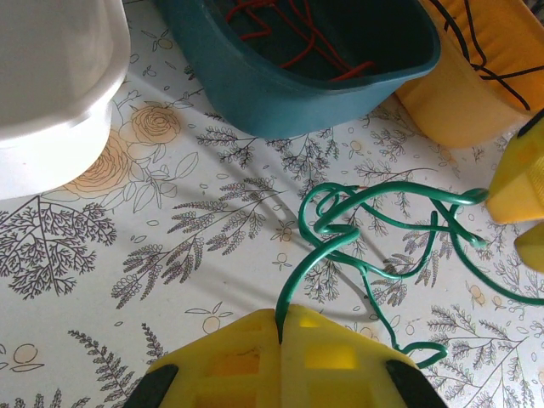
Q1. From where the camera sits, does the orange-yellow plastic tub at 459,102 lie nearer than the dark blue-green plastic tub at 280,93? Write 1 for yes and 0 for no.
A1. 0

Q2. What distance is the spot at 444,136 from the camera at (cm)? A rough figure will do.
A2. Its depth is about 26 cm.

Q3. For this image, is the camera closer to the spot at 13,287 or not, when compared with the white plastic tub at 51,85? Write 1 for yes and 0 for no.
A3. 1

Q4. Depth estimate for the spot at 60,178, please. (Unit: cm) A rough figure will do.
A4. Depth: 14 cm.

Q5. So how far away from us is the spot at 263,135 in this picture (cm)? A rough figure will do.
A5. Around 20 cm.

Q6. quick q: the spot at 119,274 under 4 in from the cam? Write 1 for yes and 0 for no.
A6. 0

